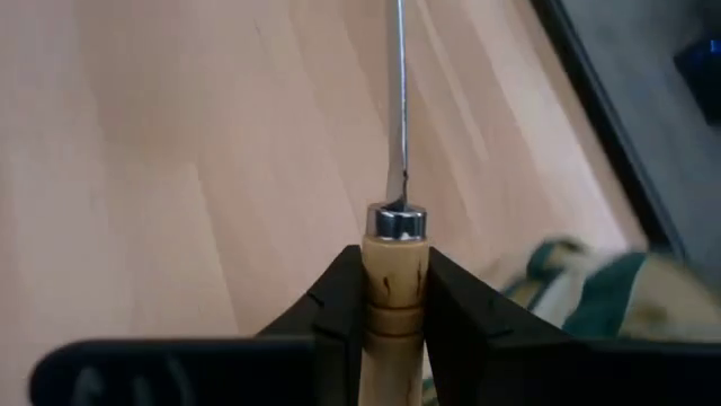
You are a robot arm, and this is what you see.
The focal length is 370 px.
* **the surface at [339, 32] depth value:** 0.302 m
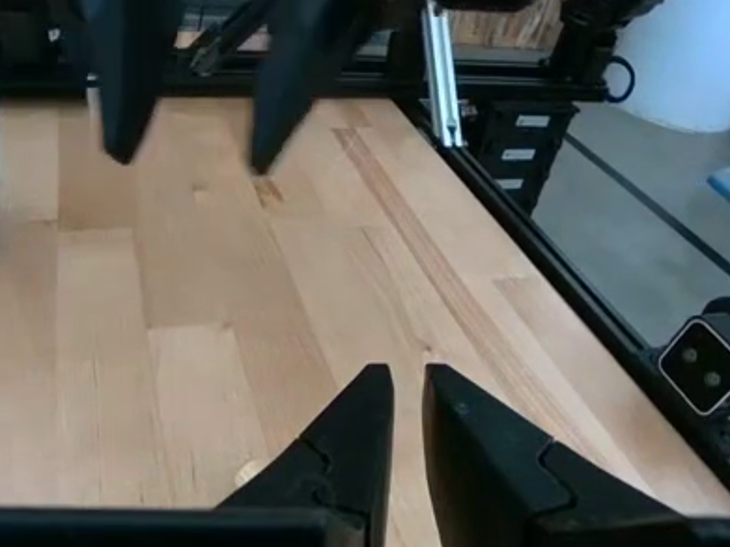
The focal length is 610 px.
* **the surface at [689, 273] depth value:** 2.050 m
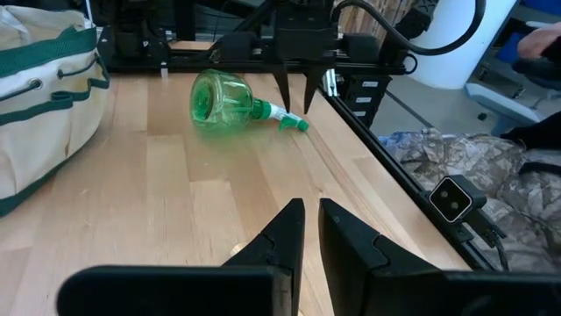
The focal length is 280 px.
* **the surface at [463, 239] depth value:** 0.337 m
